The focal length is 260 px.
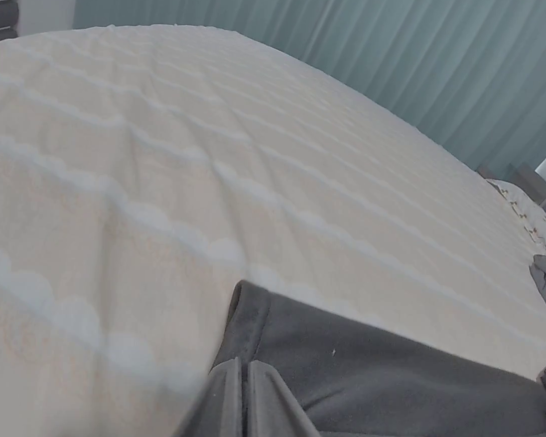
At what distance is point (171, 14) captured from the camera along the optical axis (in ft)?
4.163

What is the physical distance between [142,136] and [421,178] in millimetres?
495

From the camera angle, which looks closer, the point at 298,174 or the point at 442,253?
the point at 298,174

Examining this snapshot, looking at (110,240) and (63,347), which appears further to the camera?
(110,240)

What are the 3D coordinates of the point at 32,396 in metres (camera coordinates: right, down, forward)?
(-0.089, 0.067, 0.060)

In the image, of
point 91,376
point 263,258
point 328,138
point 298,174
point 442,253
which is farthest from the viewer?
point 328,138

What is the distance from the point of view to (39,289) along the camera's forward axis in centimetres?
8.8

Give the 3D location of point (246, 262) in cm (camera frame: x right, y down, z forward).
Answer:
(-1.6, 2.7, 15.5)

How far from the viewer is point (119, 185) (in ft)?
0.492

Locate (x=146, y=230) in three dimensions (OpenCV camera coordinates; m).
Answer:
(-0.072, 0.007, 0.138)

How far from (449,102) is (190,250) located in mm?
1704

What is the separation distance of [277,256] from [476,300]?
0.264 m

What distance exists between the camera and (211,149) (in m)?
0.226

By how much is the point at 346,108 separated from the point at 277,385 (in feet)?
2.268

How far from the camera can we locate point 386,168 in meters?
0.417

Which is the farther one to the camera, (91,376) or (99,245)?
(99,245)

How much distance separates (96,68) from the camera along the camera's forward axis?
26.0 cm

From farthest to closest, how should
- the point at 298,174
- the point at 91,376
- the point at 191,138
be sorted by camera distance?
the point at 298,174 > the point at 191,138 > the point at 91,376

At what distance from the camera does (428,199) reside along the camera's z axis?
1.358ft

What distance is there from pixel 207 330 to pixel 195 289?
23mm

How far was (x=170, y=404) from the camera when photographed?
85 mm

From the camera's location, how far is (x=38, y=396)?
6.1cm

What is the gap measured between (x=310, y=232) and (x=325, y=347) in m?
0.097
